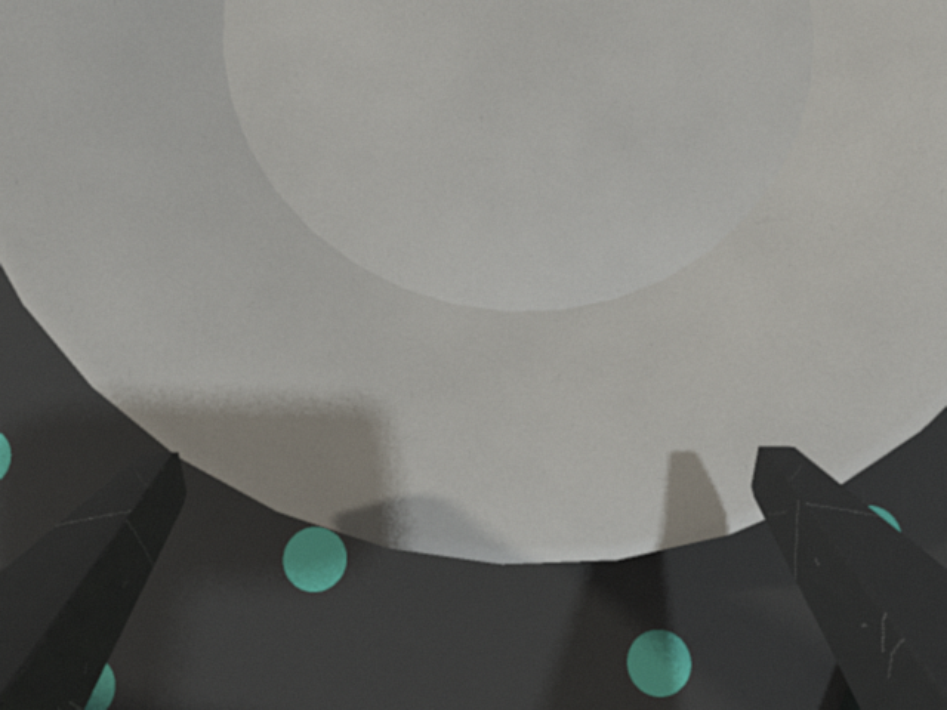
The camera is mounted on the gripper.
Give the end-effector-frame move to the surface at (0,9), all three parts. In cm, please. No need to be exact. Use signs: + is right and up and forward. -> -9, 6, 7
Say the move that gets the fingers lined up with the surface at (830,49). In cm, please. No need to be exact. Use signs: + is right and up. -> 8, 5
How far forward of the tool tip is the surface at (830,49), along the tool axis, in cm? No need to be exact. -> 8
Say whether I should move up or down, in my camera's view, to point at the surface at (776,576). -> down
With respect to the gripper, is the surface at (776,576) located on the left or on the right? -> right
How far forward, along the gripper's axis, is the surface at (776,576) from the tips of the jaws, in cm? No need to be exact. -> 2
